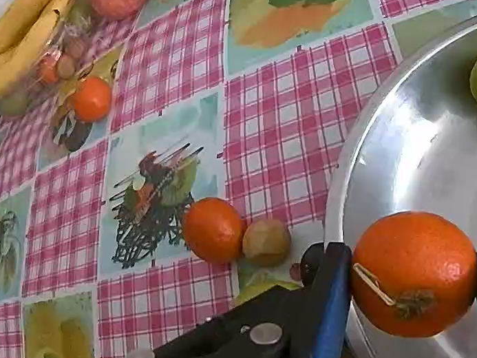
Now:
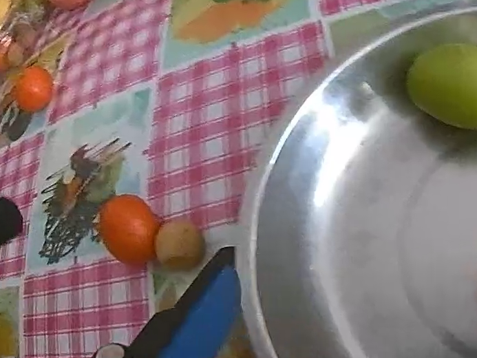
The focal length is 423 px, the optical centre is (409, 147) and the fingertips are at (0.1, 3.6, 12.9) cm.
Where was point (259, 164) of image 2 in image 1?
[342, 164]
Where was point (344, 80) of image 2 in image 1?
[413, 83]
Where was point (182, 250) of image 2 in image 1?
[271, 247]
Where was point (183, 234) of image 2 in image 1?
[271, 231]
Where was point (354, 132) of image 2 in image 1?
[424, 131]
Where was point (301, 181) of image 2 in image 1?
[380, 178]
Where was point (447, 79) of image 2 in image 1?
out of view
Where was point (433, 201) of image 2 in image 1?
out of view
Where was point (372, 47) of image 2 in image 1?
[438, 50]
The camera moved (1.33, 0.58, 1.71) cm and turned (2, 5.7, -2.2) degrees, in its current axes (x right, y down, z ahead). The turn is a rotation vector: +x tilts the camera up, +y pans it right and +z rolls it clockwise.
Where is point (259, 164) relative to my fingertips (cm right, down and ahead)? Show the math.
Match in image 1: (342, 164)
Lens distortion: too large to triangulate
Estimated depth ≈ 16.9 cm
Right of the camera ≈ -6.3 cm
Down from the camera ≈ 0.7 cm
Offset = (right, down, depth) - fingertips = (-6.3, 0.7, 16.9) - (0.1, 3.6, 12.9) = (-6.4, -2.9, 4.0) cm
Is that point where the fingertips would close? no
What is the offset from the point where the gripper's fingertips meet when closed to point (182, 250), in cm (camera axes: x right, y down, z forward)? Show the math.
Match in image 1: (271, 247)
Lens distortion: too large to triangulate
Estimated depth ≈ 16.8 cm
Right of the camera ≈ -10.3 cm
Down from the camera ≈ 4.7 cm
Offset = (right, down, depth) - fingertips = (-10.3, 4.7, 16.8) - (0.1, 3.6, 12.9) = (-10.4, 1.1, 3.9) cm
Is that point where the fingertips would close? no
